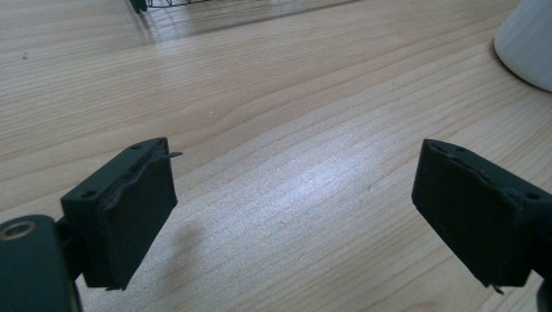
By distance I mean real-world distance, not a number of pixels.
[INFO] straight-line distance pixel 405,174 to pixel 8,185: 18.7 cm.
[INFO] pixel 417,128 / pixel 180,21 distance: 17.1 cm.
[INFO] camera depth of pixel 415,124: 17.1 cm.
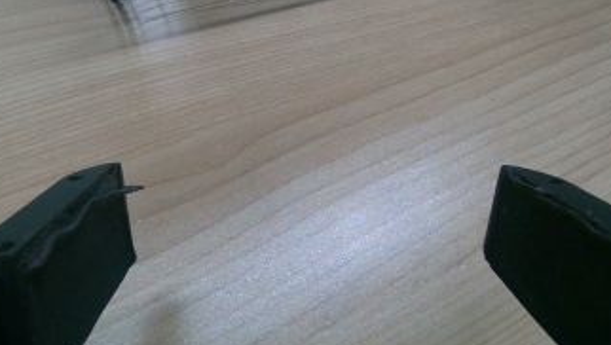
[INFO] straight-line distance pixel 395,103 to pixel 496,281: 8.1 cm.
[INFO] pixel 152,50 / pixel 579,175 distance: 18.3 cm.
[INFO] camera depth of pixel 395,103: 17.8 cm.
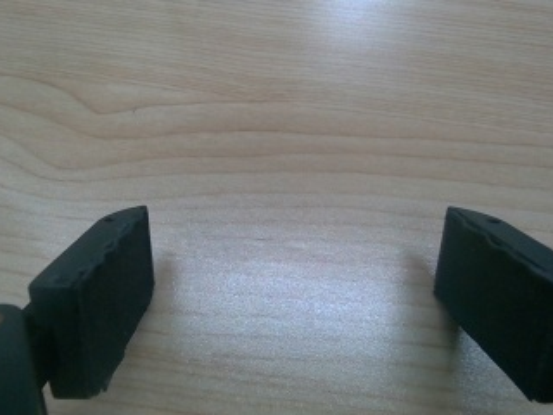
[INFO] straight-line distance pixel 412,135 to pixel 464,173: 2.2 cm.
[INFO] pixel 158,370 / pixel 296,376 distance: 3.6 cm.
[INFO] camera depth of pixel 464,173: 13.0 cm.
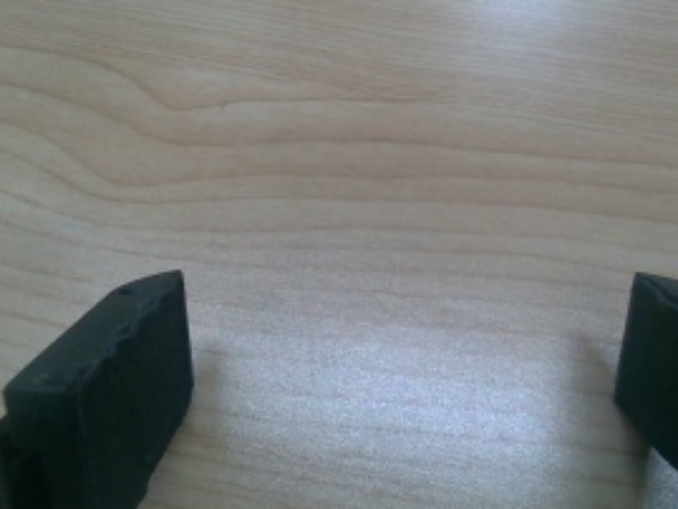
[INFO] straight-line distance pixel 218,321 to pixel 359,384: 3.2 cm.
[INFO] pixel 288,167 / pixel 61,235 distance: 5.3 cm.
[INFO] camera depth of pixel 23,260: 12.1 cm.
